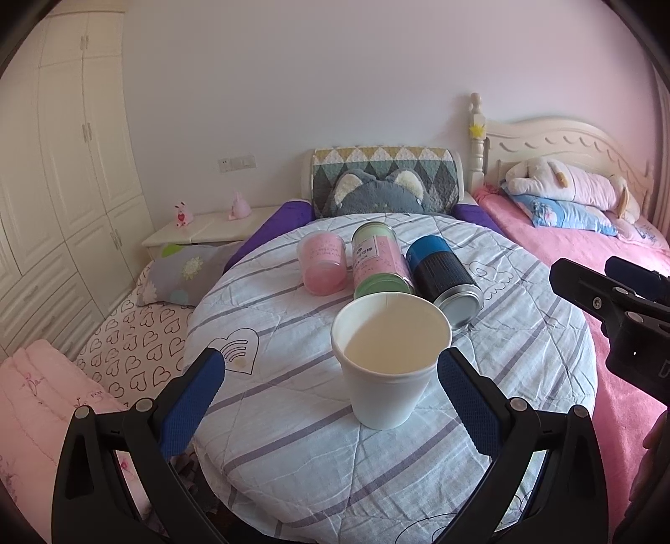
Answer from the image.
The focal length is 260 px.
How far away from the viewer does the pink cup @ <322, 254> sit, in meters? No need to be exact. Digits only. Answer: 0.32
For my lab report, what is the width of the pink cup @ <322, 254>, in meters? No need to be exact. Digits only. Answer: 0.06
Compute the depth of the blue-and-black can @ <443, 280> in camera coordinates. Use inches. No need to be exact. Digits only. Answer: 10
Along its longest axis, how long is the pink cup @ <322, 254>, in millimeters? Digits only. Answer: 87
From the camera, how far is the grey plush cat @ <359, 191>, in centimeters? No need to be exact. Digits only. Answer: 100
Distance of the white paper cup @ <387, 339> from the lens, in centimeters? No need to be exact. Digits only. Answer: 19
